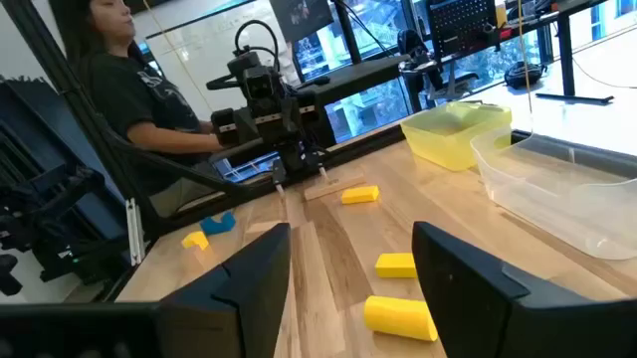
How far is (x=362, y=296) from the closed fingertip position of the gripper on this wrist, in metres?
0.27

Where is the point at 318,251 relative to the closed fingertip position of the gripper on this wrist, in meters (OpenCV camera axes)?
(-0.018, 0.083, 0.356)

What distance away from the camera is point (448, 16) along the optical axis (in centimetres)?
214.7

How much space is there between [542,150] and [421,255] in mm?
498

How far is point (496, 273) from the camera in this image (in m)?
0.07

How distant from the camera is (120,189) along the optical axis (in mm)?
711

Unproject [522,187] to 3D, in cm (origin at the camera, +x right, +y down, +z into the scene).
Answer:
(24.3, 0.9, 39.4)

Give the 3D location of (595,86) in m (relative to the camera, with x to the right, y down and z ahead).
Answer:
(2.456, -0.852, 2.895)

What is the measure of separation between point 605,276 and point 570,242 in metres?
0.05

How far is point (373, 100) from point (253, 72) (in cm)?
252.2

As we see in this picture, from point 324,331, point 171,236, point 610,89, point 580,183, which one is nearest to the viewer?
point 324,331

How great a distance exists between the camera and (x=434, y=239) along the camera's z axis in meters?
0.09

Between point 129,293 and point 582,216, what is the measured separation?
66.2 centimetres

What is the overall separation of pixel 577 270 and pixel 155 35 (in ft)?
10.32

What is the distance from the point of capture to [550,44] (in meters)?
3.31

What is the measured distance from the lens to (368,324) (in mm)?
297

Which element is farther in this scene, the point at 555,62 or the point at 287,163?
the point at 555,62

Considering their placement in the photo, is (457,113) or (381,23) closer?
(457,113)

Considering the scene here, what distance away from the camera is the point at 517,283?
0.06m

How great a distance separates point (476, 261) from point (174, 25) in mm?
3167

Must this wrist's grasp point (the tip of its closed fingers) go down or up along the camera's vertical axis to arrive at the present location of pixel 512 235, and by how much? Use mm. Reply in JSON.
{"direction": "down", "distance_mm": 42}

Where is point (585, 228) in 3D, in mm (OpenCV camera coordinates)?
(268, 49, 327)

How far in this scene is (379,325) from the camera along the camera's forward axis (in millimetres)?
290

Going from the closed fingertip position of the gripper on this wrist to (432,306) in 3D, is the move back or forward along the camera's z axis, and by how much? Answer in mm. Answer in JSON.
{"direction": "back", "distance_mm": 18}

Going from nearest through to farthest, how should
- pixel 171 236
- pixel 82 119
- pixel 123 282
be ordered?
pixel 123 282 < pixel 82 119 < pixel 171 236

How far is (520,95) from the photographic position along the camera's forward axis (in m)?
3.45

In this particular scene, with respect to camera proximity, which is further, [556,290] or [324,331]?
[324,331]
